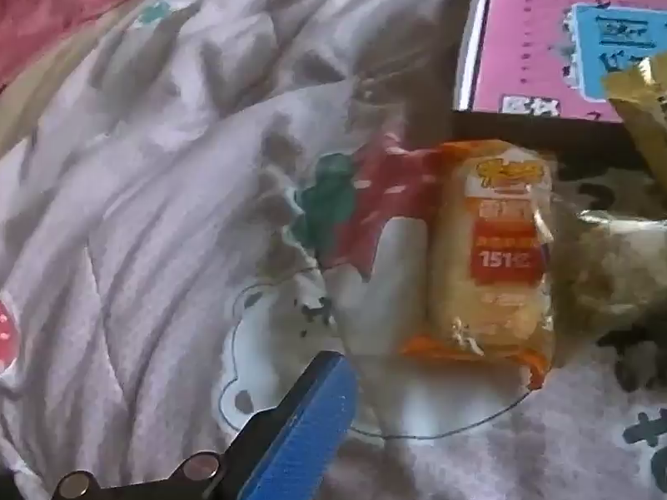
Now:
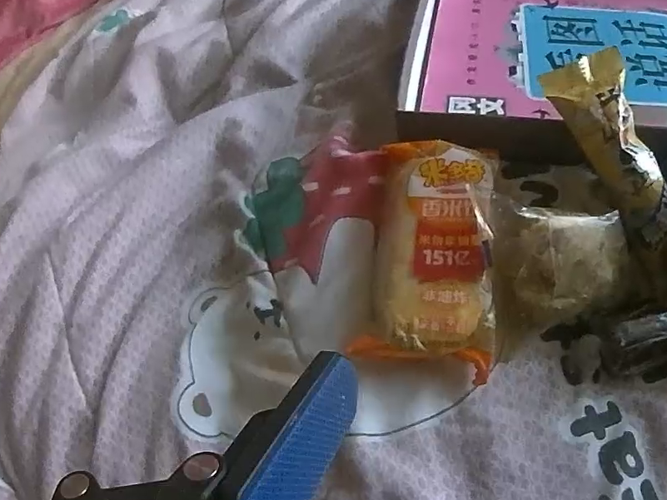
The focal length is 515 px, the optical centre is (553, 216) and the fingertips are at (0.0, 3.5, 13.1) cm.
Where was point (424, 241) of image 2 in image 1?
[482, 242]
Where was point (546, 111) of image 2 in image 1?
[601, 112]
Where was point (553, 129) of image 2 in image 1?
[609, 131]
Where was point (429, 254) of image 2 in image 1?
[486, 256]
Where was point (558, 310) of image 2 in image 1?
[616, 316]
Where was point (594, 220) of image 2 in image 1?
[654, 225]
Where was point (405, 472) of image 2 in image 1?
[456, 476]
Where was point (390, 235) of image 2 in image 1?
[446, 235]
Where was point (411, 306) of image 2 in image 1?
[468, 308]
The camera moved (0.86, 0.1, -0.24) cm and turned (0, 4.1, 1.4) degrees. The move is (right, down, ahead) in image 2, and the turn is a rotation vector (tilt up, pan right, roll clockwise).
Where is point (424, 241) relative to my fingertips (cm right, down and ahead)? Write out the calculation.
In image 1: (482, 242)
Lens distortion: too large to triangulate
Estimated depth ≈ 18.1 cm
Right of the camera = (x - centre x) * depth / focal length = (424 - 553) * 18.1 / 515 = -4.5 cm
Down from the camera = (y - centre y) * depth / focal length = (241 - 216) * 18.1 / 515 = 0.9 cm
Offset = (right, down, depth) - fingertips = (-4.5, 0.9, 18.1) - (0.0, 3.5, 13.1) = (-4.5, -2.6, 5.0) cm
Between the fingers? no
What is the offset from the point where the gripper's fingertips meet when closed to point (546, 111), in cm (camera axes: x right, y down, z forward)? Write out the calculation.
In image 1: (601, 112)
Lens distortion: too large to triangulate
Estimated depth ≈ 27.3 cm
Right of the camera = (x - centre x) * depth / focal length = (546 - 553) * 27.3 / 515 = -0.4 cm
Down from the camera = (y - centre y) * depth / focal length = (111 - 216) * 27.3 / 515 = -5.6 cm
Offset = (right, down, depth) - fingertips = (-0.4, -5.6, 27.3) - (0.0, 3.5, 13.1) = (-0.4, -9.1, 14.2) cm
Between the fingers? no
